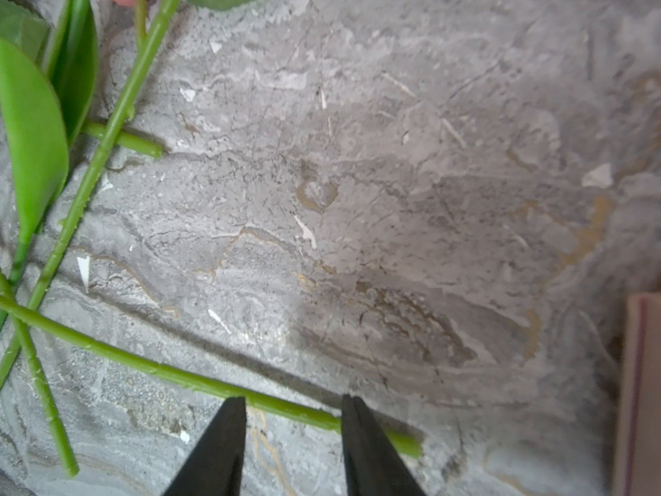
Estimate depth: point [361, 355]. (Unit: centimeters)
Close to 11.2 cm.

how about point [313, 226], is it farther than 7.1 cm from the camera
yes

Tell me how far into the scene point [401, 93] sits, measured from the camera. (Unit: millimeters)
I'd estimate 93 mm.

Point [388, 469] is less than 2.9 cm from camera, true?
no

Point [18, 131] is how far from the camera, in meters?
I'd say 0.096 m.

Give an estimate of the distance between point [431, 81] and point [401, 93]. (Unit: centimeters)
Just about 0.9 cm.

